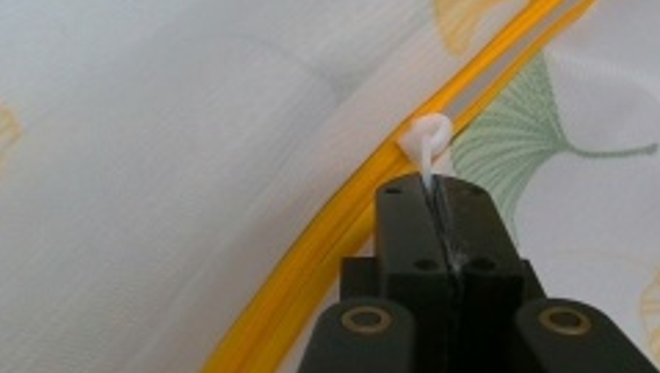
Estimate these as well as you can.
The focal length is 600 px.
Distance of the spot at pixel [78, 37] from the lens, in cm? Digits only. 13.0
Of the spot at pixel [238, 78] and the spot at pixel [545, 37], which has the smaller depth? spot at pixel [238, 78]
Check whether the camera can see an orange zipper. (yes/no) yes
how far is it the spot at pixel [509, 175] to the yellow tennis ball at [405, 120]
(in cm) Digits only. not in view
